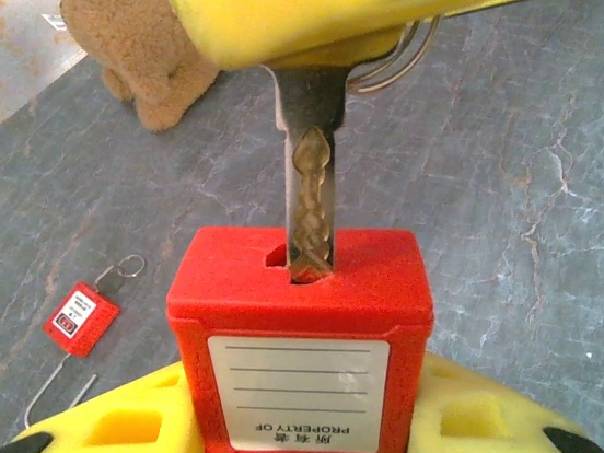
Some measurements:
Distance from camera: which is greater, the key @ column 311, row 192 or the surface at column 132, row 54? Reply in plain English.
Probably the surface at column 132, row 54.
From this vantage point, how far off is the surface at column 207, row 445? Reply in plain English.
The camera is 6.6 cm from the surface at column 207, row 445.
What distance separates the padlock @ column 300, row 330 from the camera? Reply in plain English.
Estimated at 6.2 cm.
Judge whether the surface at column 176, row 413 lies more than 9 cm away from the camera.
No
Is the surface at column 350, row 339 at a shallower depth than the surface at column 123, row 379?
Yes
How far does the surface at column 150, row 312 lie from the point of view of this shot? Reply in plain English.
Roughly 33.7 cm from the viewpoint.
